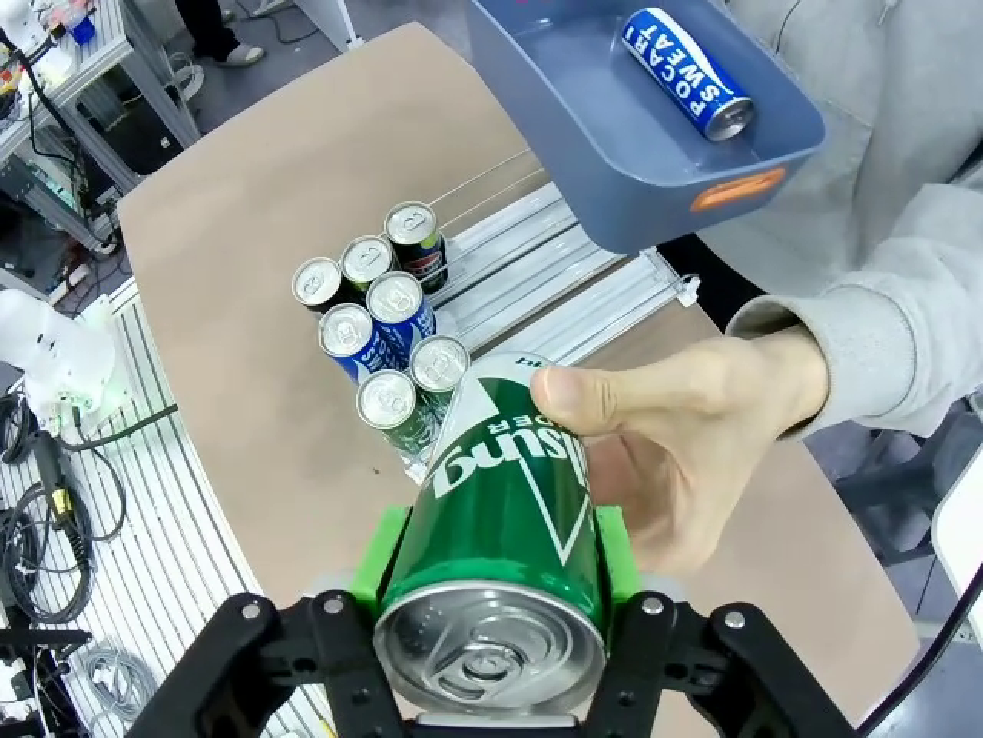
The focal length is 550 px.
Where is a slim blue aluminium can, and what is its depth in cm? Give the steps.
Pixel: (354, 342)
Edges: (331, 356), (378, 330)
Apparent size = √((378 − 331)² + (356 − 330)²) = 54 px
Real size ≈ 4.8 cm
Distance = focal length × real size / apparent size = 550 × 4.8 / 54 = 48.9 cm
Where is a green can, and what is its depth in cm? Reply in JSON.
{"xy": [489, 623], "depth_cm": 9.6}
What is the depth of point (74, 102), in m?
1.178
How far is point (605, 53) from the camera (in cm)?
43.5
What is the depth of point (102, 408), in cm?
76.7
